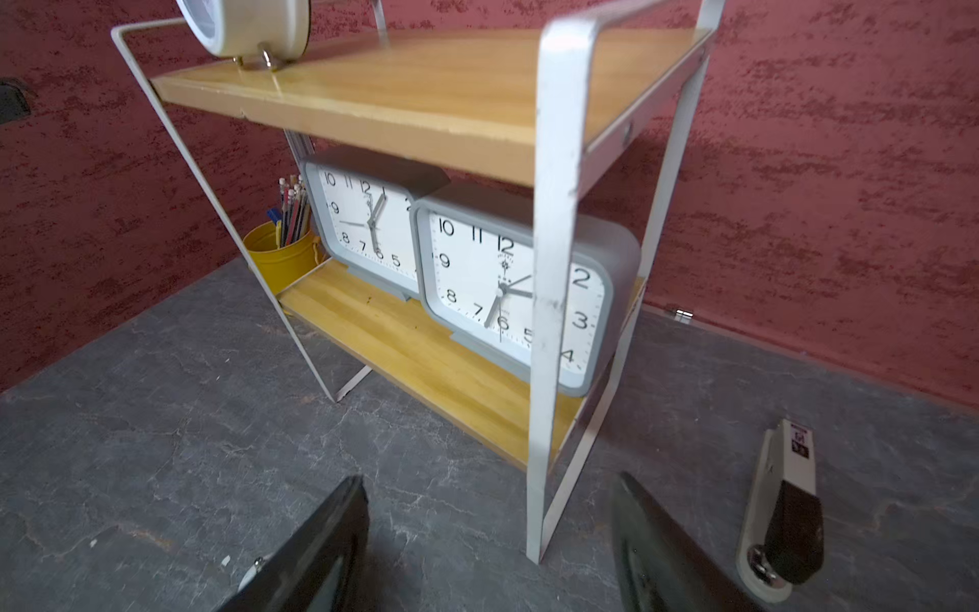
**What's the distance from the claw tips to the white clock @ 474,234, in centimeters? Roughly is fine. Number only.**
16

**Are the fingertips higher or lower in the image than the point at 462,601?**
higher

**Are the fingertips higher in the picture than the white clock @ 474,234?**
no

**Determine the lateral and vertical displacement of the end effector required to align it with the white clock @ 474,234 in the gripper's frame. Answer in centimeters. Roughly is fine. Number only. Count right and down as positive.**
[-1, -2]

